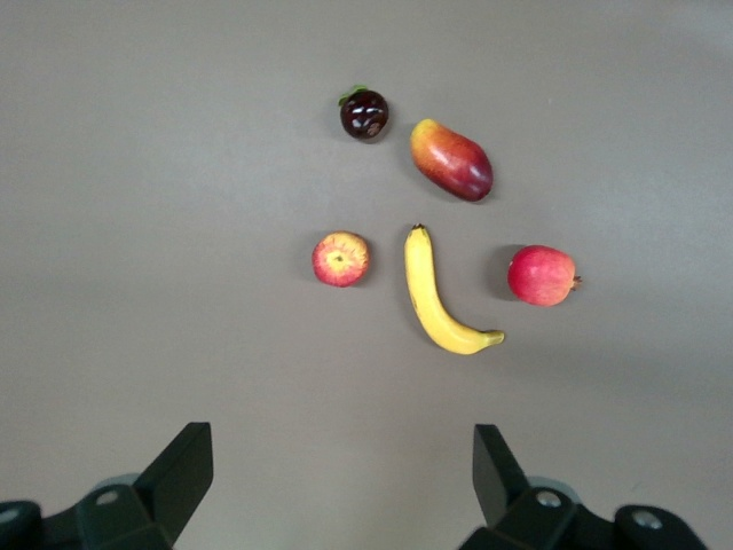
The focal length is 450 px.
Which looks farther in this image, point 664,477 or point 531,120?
point 664,477

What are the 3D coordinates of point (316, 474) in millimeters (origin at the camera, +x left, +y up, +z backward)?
(80, -292, -663)

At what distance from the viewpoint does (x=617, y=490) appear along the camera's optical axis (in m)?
0.621

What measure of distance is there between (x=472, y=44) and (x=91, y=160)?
54.8 cm

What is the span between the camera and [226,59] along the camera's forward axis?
0.591m

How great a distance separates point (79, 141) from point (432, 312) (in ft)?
1.808

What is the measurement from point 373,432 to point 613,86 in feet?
1.837

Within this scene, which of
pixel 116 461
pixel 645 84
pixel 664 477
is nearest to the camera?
pixel 645 84

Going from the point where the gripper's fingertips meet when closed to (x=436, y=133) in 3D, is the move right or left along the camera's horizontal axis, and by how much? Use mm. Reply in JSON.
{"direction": "right", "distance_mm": 92}

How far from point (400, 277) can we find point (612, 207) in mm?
289

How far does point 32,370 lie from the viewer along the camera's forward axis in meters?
0.683

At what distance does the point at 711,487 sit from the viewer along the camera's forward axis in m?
0.607

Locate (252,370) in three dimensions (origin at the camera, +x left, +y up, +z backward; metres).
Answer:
(0.172, -0.133, -0.650)

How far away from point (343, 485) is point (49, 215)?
0.588m

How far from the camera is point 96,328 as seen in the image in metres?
0.664

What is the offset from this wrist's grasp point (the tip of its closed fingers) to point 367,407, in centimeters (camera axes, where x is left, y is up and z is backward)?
(-0.6, -12.2, -47.7)

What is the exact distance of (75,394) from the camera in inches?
26.88

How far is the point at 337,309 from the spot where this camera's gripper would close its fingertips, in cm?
46.3

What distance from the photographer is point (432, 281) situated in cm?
57.5

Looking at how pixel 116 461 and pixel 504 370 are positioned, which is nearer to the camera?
pixel 504 370

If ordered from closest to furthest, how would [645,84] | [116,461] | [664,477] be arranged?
1. [645,84]
2. [664,477]
3. [116,461]

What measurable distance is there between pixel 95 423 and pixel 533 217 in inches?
28.33

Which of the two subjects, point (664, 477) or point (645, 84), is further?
point (664, 477)

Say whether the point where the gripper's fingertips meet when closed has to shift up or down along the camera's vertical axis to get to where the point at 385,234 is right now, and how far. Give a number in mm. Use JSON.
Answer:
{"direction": "up", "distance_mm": 124}

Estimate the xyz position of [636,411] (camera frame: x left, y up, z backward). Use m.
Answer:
(-0.365, -0.181, -0.603)

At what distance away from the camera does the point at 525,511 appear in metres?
0.101

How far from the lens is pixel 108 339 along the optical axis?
2.181 ft
